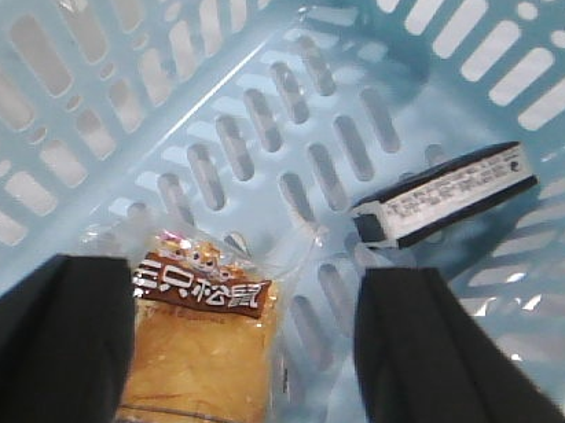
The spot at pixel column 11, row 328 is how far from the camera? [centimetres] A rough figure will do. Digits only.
9

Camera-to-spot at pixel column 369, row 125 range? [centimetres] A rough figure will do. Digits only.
36

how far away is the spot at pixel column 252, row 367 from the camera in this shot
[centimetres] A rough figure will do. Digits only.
28

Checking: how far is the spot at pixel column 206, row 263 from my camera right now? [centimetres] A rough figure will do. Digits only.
29

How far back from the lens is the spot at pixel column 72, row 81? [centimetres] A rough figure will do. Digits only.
25

